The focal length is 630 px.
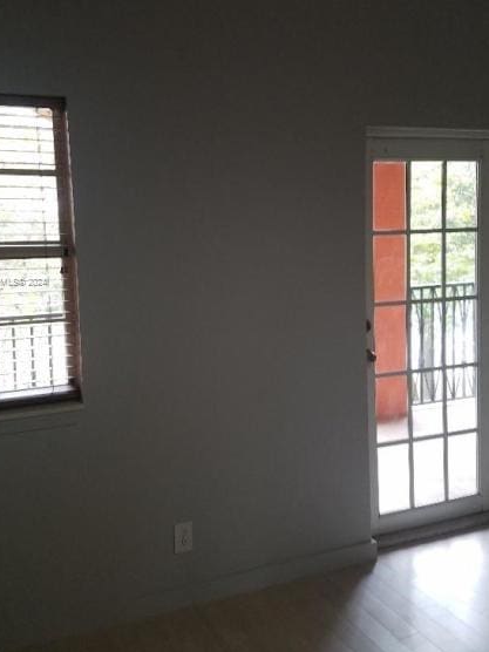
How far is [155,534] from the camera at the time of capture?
2.64m

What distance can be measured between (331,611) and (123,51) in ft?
7.83

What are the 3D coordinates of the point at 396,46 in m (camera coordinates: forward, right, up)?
(2.79, 0.70, 1.28)

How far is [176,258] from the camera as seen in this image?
2.53 meters

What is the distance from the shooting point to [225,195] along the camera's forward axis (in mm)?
2576

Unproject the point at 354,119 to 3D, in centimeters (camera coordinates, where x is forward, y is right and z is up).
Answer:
(276, 49, 93)

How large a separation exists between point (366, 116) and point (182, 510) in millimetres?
1889

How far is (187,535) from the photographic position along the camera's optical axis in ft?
8.84

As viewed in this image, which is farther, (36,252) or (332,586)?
(332,586)

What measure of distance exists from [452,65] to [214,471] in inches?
85.8

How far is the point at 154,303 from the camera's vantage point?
8.24ft

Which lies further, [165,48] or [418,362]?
[418,362]

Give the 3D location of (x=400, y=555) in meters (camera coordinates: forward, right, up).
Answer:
(3.10, 0.75, -1.09)

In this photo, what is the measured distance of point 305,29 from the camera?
2603 millimetres

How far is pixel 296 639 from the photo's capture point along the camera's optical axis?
2503 mm

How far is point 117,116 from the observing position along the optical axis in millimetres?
2353

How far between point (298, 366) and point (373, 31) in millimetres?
1535

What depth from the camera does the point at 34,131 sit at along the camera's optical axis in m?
2.28

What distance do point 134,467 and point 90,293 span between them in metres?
0.72

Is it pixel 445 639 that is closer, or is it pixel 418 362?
pixel 445 639

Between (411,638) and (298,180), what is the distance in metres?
1.87
